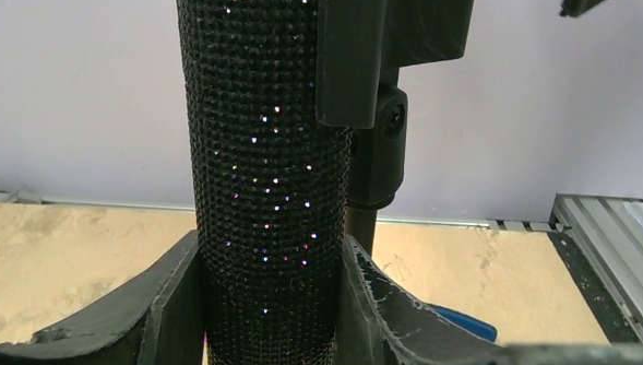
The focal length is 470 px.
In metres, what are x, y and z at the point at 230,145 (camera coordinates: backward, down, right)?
(-0.096, -0.008, -0.019)

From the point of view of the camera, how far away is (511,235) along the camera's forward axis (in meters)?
0.52

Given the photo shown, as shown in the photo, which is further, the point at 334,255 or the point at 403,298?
the point at 334,255

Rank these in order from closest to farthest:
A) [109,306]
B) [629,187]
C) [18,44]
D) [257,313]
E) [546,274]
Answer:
[109,306] < [257,313] < [546,274] < [18,44] < [629,187]

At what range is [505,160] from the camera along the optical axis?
1.806 feet

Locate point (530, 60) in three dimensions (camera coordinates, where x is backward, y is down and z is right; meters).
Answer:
(-0.488, -0.125, 0.213)

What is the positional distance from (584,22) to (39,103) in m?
0.61

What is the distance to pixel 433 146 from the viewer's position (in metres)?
0.54

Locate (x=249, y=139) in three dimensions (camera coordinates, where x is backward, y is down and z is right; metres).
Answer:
(-0.095, -0.009, -0.015)

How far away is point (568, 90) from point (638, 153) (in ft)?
0.40

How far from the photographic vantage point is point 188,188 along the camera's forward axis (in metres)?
0.59

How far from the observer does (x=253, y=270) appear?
109 mm

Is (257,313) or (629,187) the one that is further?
(629,187)

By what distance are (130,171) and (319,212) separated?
1.761ft

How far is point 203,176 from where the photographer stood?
105 mm

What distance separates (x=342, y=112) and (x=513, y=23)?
1.442ft

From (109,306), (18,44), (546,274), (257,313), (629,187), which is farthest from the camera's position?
(629,187)

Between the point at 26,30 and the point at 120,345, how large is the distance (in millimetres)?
559

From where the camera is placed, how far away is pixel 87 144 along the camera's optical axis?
0.57 m

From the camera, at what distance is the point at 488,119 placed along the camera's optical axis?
52.5 cm

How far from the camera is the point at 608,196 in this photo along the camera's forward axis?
0.57 meters

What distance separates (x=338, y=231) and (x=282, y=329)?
1.10 inches
